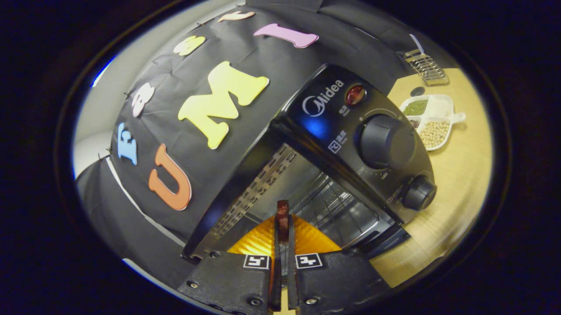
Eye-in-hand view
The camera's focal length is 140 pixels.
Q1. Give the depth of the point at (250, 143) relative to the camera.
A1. 47.0 centimetres.

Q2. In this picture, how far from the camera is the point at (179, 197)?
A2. 49.1 centimetres.

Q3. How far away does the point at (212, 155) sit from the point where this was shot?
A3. 48.1 centimetres.

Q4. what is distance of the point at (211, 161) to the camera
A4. 48.3 centimetres.

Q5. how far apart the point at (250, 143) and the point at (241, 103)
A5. 17.4 centimetres.

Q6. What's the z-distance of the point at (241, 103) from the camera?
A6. 45.5 centimetres.

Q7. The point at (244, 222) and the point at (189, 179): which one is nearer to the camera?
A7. The point at (244, 222).

